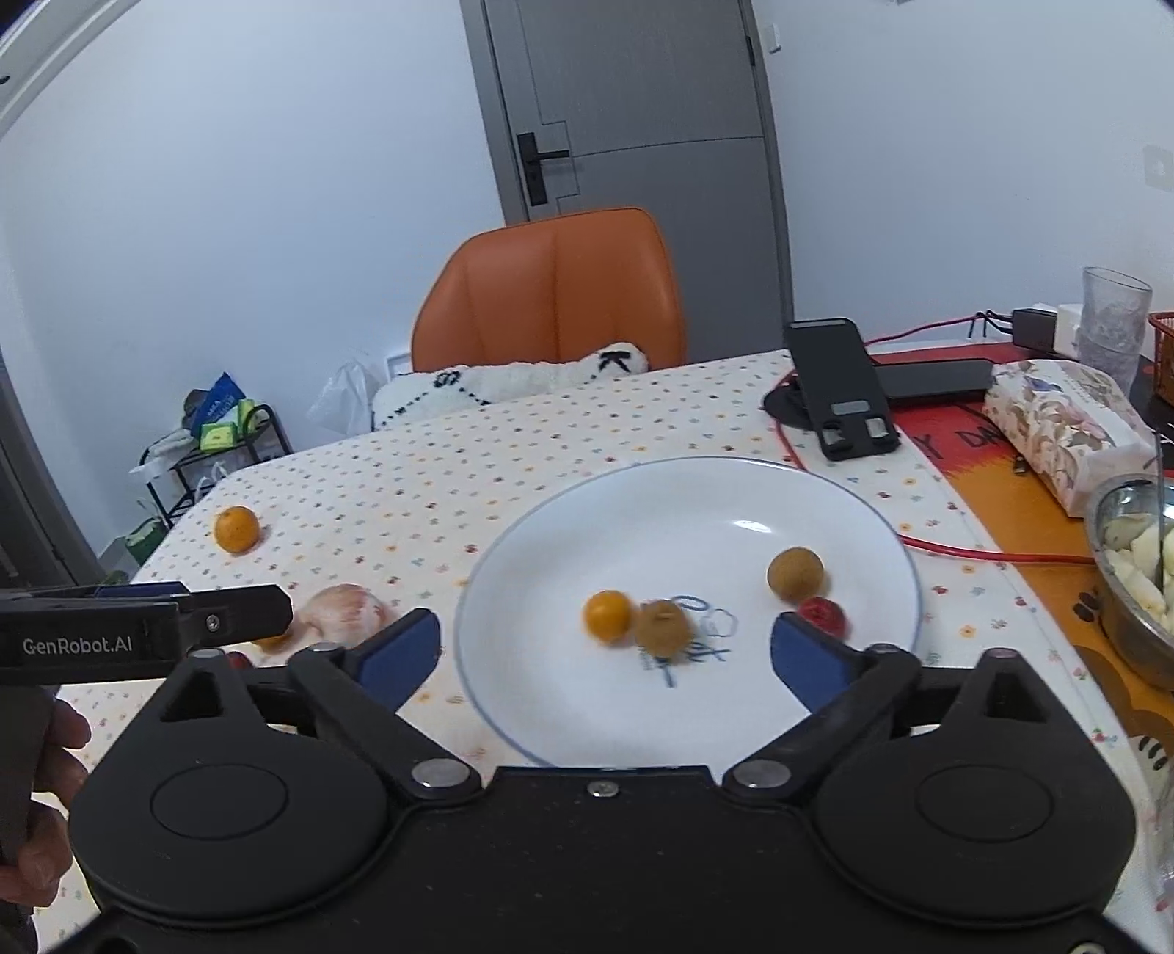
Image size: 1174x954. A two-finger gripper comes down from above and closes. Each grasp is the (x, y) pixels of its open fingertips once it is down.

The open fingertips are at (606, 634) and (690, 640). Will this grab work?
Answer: No

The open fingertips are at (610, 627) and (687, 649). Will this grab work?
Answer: No

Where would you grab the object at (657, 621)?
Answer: [[560, 638], [725, 626]]

